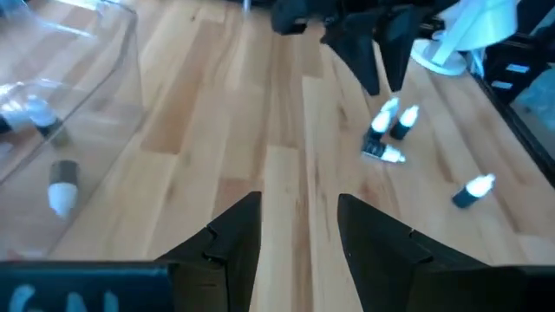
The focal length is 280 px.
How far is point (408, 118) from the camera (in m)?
0.33
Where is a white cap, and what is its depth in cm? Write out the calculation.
Location: (479, 186)
Edge pixels: (471, 194), (492, 173)
Apparent size = √((492 − 471)² + (194 − 173)²) = 30 px
Actual size ≈ 2.8 cm
Distance from the camera = focal length × actual size / apparent size = 280 × 2.8 / 30 = 26.1 cm
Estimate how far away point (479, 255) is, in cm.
26.8
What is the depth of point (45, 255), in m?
0.20
